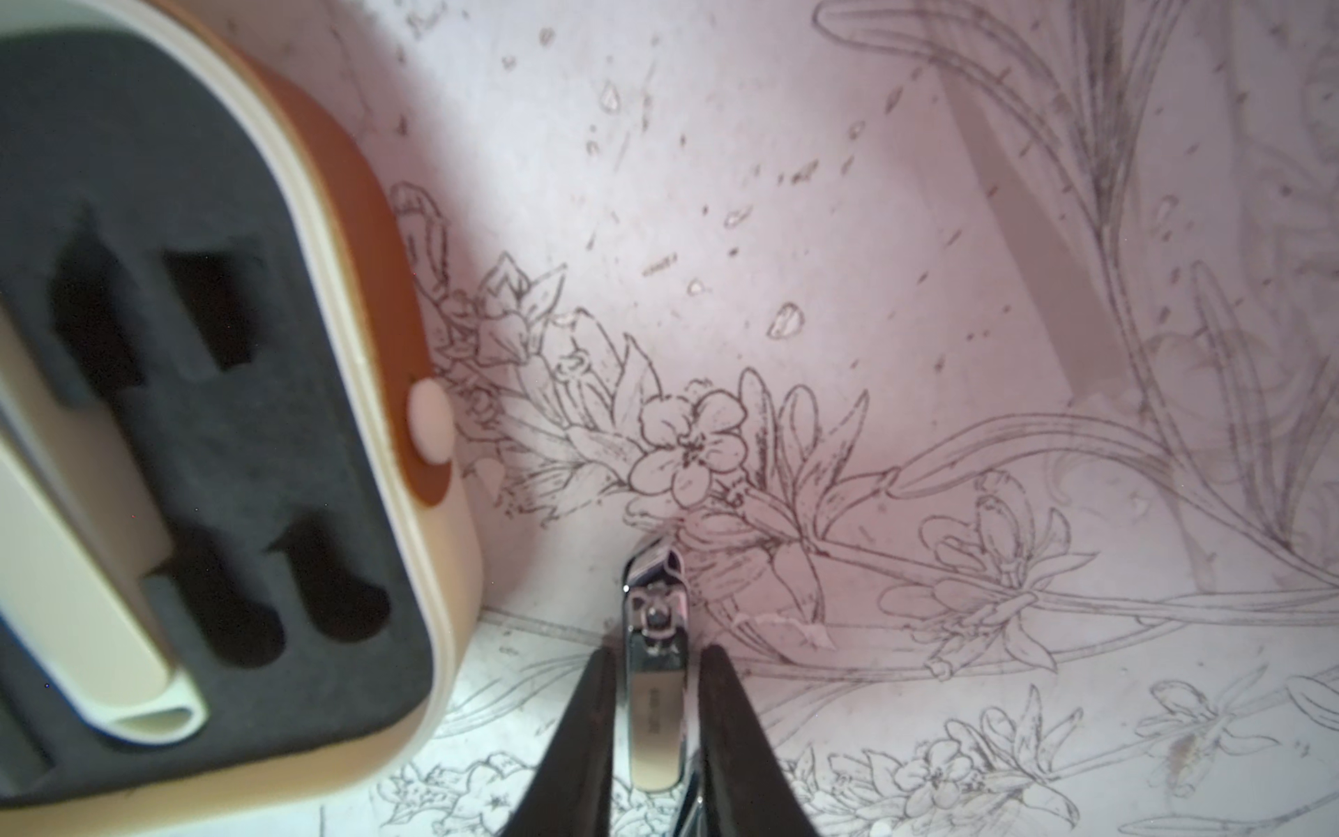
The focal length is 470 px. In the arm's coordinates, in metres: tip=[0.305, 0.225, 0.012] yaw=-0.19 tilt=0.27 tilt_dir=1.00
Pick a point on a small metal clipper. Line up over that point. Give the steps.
Small metal clipper: pixel (657, 696)
Where the gripper would land: (662, 676)
Offset right in the picture ≈ -0.001 m
Offset up in the picture ≈ 0.002 m
Picture right, in the arm's axes = (cos(yaw), sin(yaw)) = (cos(-0.19), sin(-0.19)) = (0.982, -0.189)
Picture up, in the arm's axes = (-sin(yaw), cos(yaw)) = (0.189, 0.982)
Move = offset right × picture right + offset up × picture up = -0.001 × (0.982, -0.189) + 0.002 × (0.189, 0.982) = (-0.001, 0.002) m
Goal = tip + move = (0.305, 0.225) + (-0.001, 0.002) = (0.304, 0.227) m
Length of the move = √((-0.001)² + 0.002²) = 0.002 m
Lined up before the move (within 0.02 m)? 0.002 < 0.02, so yes
